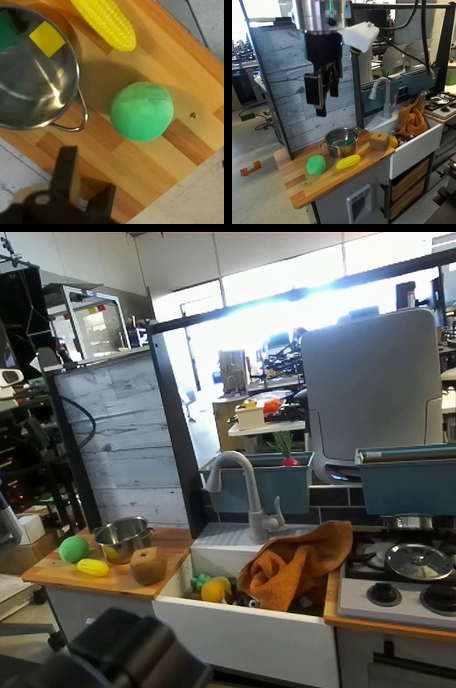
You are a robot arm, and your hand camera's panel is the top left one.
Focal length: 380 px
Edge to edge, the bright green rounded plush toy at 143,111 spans 64 mm.
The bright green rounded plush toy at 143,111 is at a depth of 369 mm.
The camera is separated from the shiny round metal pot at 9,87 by 433 mm.
